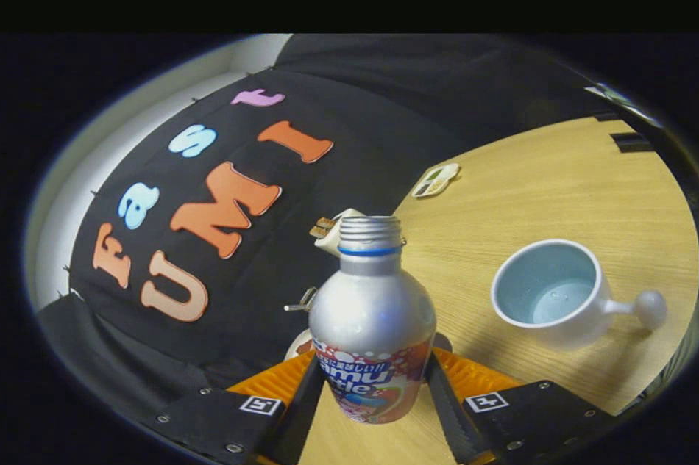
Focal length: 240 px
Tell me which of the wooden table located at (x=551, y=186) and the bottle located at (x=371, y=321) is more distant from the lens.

the wooden table

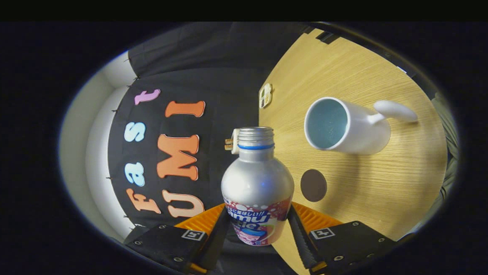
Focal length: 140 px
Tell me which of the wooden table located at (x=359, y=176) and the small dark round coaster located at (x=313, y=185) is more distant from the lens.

the small dark round coaster

